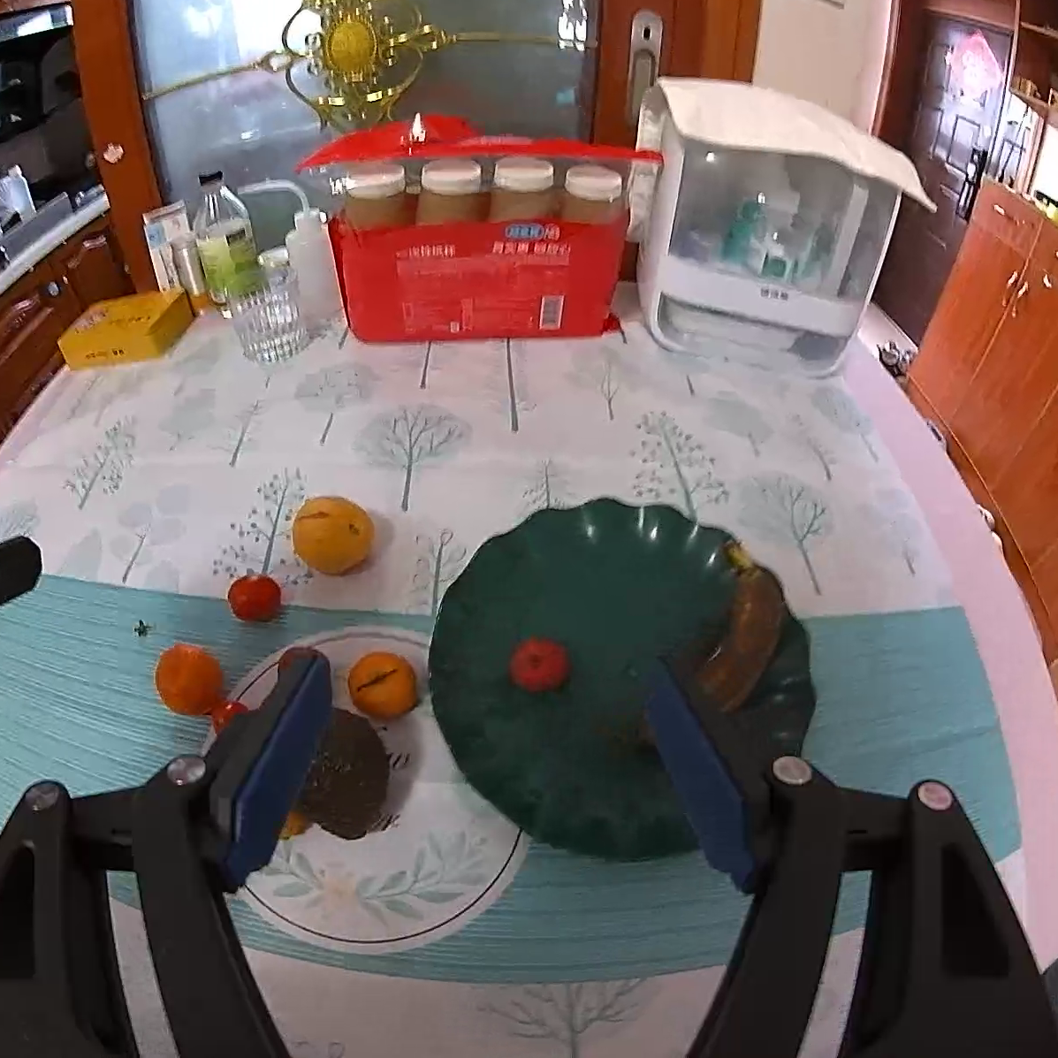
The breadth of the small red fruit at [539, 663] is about 3.5 centimeters.
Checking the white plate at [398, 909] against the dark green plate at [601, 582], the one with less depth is the white plate.
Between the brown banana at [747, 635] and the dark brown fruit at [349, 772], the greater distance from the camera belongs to the brown banana.
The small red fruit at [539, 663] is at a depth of 29.5 centimeters.
